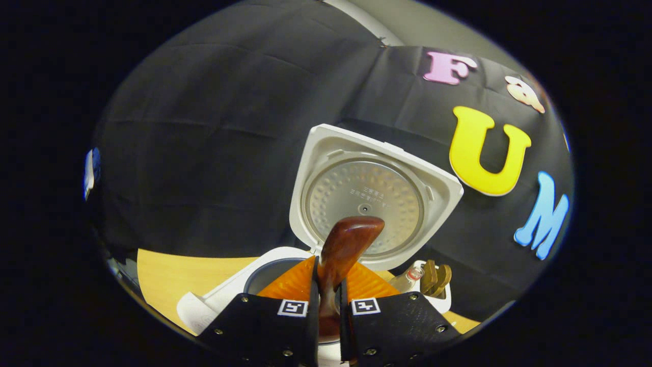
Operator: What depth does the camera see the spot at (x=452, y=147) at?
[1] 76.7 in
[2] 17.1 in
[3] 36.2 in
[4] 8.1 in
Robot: [2] 17.1 in
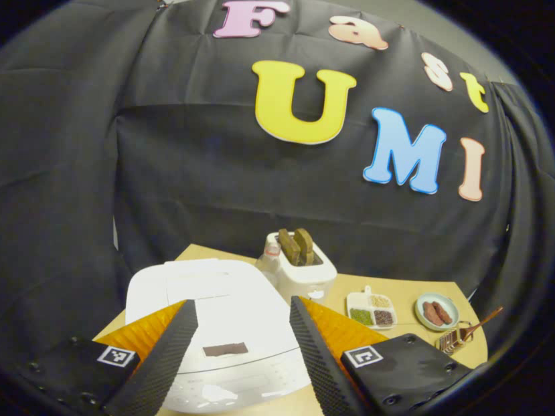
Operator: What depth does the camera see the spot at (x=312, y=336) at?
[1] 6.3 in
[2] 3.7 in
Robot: [2] 3.7 in
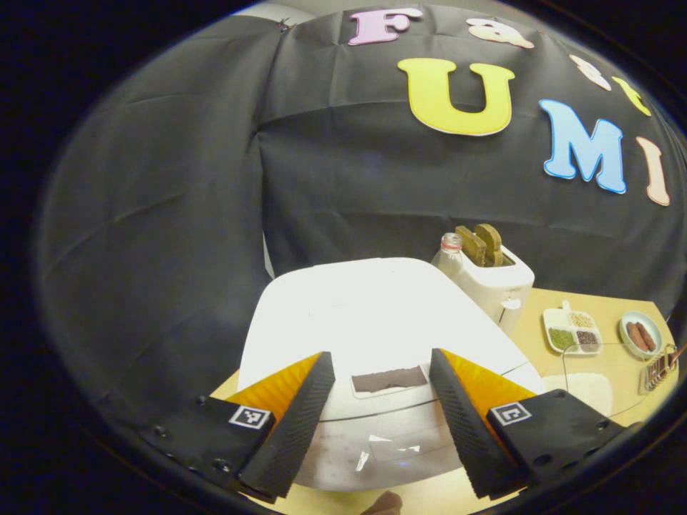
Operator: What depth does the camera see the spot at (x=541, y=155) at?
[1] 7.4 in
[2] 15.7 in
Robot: [2] 15.7 in
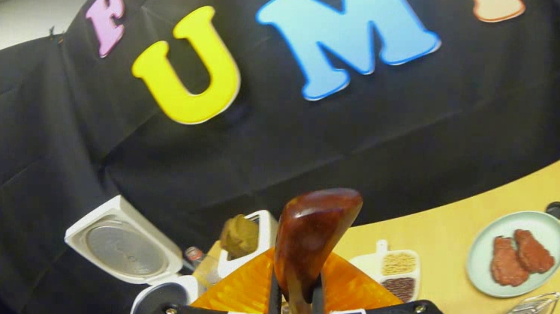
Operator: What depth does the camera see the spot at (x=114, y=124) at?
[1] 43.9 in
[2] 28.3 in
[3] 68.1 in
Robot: [2] 28.3 in
